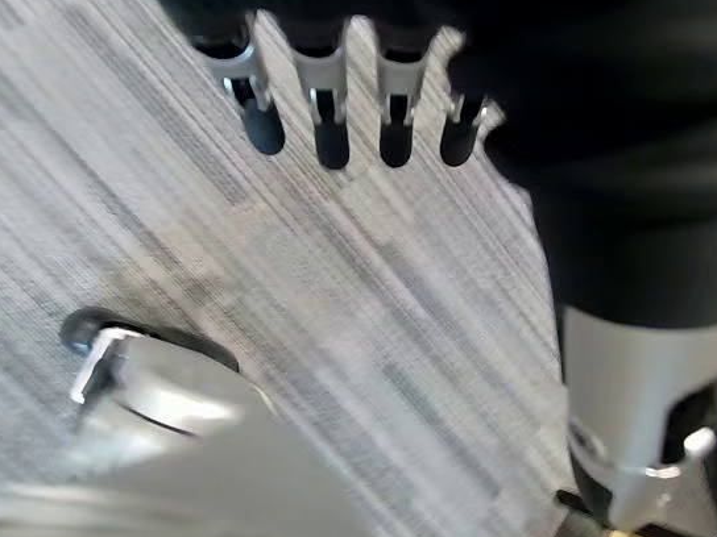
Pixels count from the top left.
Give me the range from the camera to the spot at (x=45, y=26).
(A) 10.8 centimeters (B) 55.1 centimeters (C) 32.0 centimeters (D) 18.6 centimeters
(B)
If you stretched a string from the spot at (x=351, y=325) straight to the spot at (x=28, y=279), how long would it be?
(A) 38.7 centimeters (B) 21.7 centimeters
(A)
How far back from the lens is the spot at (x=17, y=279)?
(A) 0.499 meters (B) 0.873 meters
(A)
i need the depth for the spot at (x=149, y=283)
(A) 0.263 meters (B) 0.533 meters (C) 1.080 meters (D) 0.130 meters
(B)
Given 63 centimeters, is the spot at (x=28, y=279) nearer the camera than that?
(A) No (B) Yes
(B)
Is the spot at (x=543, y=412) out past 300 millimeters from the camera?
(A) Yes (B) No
(A)
